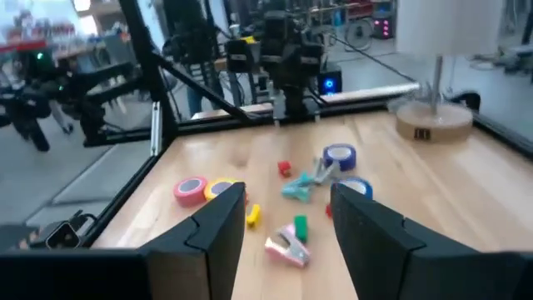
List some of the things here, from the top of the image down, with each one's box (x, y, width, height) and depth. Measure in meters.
1. white lamp: [396, 0, 108, 142]; 0.446 m
2. blue tape roll: [323, 144, 33, 28]; 0.499 m
3. red block: [277, 161, 14, 17]; 0.504 m
4. pink tape roll: [173, 177, 34, 30]; 0.471 m
5. teal clamp: [281, 186, 29, 16]; 0.431 m
6. yellow block: [246, 204, 15, 24]; 0.402 m
7. green block: [294, 215, 14, 28]; 0.373 m
8. pink clamp: [265, 223, 45, 45]; 0.339 m

